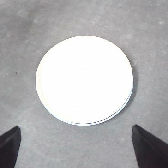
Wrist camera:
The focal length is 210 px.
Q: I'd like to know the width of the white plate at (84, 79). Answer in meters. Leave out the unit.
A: 0.214
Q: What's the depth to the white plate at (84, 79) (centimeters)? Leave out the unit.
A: 46.0
